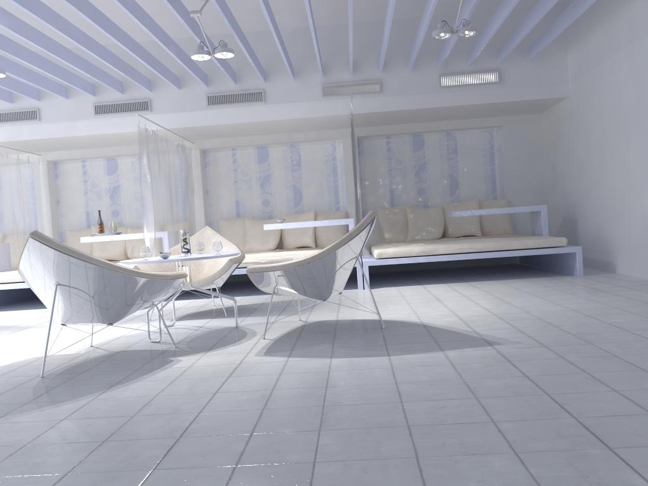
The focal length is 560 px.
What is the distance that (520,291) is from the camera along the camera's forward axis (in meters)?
4.85

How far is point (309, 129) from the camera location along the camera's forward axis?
7.57 metres

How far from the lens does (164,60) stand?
6.82 m

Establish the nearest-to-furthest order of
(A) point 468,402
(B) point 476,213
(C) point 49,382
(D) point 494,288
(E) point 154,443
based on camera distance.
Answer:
1. (E) point 154,443
2. (A) point 468,402
3. (C) point 49,382
4. (D) point 494,288
5. (B) point 476,213

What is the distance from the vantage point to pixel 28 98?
692cm

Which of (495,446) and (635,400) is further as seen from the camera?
(635,400)

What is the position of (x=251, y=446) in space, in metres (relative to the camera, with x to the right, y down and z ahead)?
(-0.23, 0.64, 1.76)

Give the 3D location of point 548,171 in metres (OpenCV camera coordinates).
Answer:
(2.98, -0.95, 7.44)

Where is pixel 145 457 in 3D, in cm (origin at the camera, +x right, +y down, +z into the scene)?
(-55, 66, 174)

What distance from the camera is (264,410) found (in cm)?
211

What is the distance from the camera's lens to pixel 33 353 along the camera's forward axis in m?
3.56

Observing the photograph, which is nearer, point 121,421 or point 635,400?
point 635,400

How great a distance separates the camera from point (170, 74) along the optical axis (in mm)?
6483

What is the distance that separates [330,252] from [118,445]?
175 cm

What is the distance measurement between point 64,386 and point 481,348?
2051mm

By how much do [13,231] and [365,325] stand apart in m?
5.58

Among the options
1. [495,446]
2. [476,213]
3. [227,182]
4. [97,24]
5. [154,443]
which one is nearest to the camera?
[495,446]

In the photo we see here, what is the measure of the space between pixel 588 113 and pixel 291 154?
3828mm

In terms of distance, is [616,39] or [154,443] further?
[616,39]

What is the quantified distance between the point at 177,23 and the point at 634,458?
6240mm

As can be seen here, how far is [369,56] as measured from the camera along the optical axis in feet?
21.9

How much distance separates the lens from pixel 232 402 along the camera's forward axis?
2.23 metres

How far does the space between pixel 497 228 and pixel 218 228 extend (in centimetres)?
387
